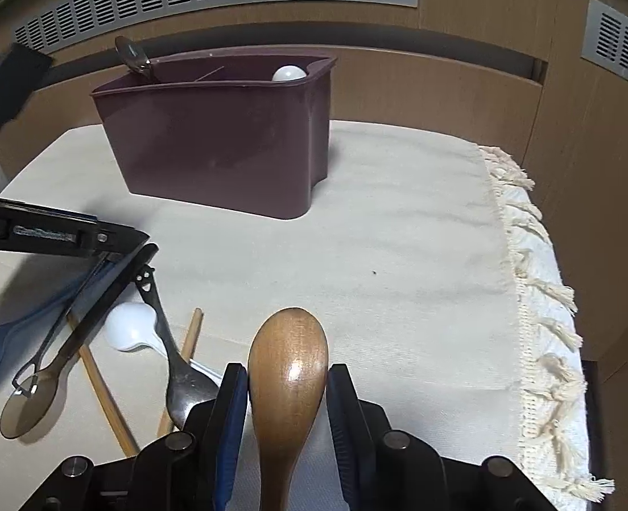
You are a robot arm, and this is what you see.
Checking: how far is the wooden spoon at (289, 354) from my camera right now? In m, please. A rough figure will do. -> Approximately 0.12 m.
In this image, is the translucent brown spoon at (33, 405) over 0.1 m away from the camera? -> Yes.
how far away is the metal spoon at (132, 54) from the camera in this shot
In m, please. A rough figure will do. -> Approximately 0.25 m.
